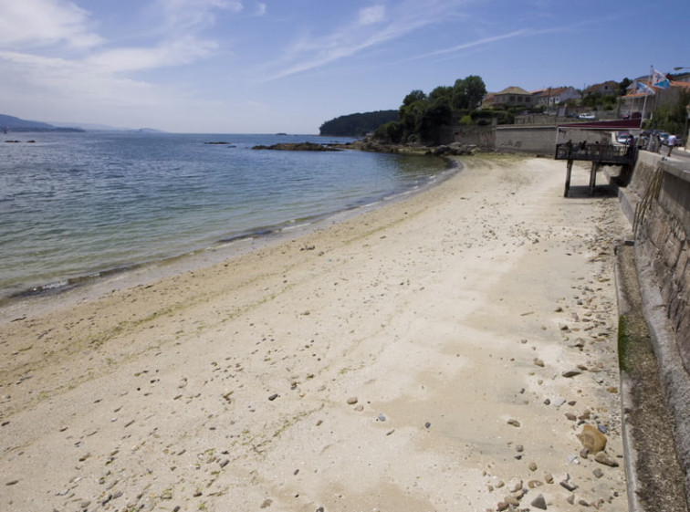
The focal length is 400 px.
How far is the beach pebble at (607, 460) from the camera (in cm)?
414.1
